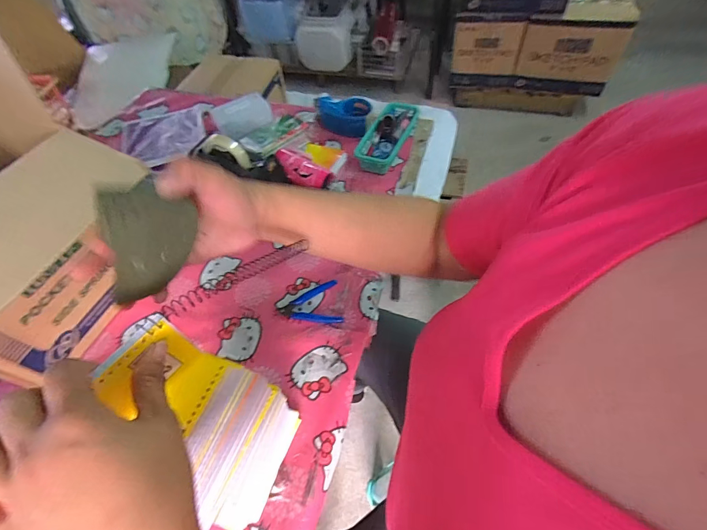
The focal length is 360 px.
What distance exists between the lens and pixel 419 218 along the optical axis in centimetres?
38.7

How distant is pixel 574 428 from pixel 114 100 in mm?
1953

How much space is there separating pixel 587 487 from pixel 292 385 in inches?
17.70

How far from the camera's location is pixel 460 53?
1.88 m

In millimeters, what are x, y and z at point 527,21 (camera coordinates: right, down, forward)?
(820, -1151, 1676)

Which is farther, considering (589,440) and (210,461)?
(210,461)

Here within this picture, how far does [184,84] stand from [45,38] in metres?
0.63

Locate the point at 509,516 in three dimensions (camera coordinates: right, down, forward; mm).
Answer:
(79, 128, 180)

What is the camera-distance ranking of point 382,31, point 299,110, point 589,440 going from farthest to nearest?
point 382,31, point 299,110, point 589,440

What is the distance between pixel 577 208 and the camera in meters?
0.22

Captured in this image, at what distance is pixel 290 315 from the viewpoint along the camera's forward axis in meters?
0.62

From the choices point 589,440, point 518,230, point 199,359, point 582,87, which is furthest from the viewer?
point 582,87

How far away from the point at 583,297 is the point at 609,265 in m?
0.02

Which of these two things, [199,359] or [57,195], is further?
[57,195]

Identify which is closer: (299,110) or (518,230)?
(518,230)

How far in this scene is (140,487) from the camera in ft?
0.57

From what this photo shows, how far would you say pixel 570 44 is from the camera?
5.712 ft

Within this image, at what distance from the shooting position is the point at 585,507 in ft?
0.51

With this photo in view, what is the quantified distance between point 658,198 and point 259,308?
22.51 inches

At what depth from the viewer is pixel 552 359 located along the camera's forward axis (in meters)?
0.20

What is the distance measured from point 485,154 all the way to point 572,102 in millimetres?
593

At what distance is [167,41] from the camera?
61.57 inches

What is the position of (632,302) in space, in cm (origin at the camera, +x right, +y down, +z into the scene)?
(13.7, 1.8, 17.5)
